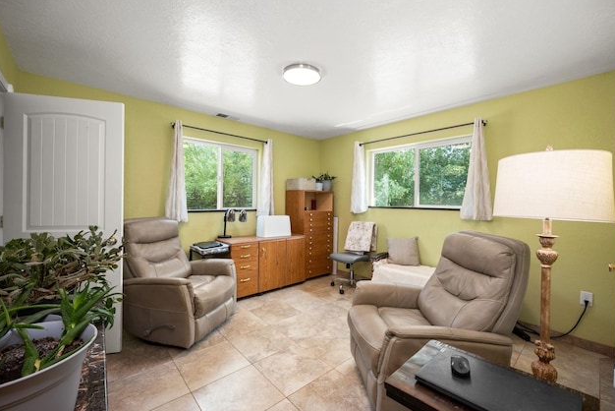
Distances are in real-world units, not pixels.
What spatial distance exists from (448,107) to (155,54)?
3.16 m

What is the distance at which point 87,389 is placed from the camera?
650mm

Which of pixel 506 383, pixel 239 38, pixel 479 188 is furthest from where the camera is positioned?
pixel 479 188

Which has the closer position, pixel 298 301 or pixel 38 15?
pixel 38 15

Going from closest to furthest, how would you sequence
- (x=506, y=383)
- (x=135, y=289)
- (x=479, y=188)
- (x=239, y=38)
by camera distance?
(x=506, y=383), (x=239, y=38), (x=135, y=289), (x=479, y=188)

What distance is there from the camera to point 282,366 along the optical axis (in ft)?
6.64

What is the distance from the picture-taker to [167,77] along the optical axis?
98.7 inches

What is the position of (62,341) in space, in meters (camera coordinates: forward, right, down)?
(0.58, -0.55, 0.30)

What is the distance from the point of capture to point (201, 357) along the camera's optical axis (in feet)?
6.99

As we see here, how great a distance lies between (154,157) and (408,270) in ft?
11.1

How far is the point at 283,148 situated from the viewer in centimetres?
442

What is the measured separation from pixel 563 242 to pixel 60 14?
4422 mm

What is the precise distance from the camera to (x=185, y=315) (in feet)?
7.08

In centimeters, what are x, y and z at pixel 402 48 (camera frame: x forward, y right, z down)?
(199, 74, -122)

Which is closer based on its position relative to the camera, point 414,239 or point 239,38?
point 239,38

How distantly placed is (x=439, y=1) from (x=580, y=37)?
3.86 feet

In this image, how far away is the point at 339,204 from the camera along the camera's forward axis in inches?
179

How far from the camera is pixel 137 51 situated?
6.87 feet

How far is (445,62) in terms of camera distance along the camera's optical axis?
215cm

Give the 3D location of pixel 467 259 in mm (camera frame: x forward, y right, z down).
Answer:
(1790, 1118, 374)

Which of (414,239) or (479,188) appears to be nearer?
(479,188)

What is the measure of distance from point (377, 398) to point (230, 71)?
2.73 m

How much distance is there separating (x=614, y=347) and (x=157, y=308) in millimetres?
3925
